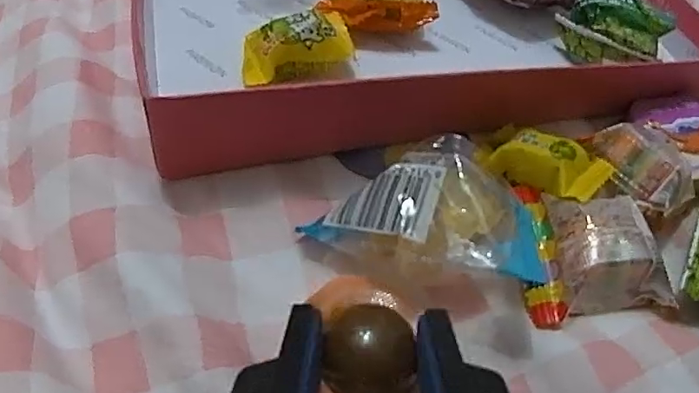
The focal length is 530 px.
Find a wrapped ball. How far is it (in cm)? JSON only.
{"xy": [369, 355], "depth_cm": 11.7}
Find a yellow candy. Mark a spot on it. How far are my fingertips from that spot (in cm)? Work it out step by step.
Where the fingertips would meet: at (361, 325), depth ≈ 13.1 cm
Yellow candy: at (293, 45), depth ≈ 18.9 cm
Forward = object depth - fingertip depth = 18.9 - 13.1 = 5.8 cm
Right of the fingertips ≈ -2.5 cm
Down from the fingertips ≈ -8.6 cm
Distance = √(forward² + right² + down²) = √(5.8² + (-2.5)² + (-8.6)²) = 10.7 cm
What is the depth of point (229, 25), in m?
0.22
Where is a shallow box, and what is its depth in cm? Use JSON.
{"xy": [247, 132], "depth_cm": 15.7}
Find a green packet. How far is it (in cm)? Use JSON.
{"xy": [610, 22], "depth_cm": 22.8}
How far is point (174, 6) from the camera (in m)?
0.23
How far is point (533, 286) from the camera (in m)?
0.15
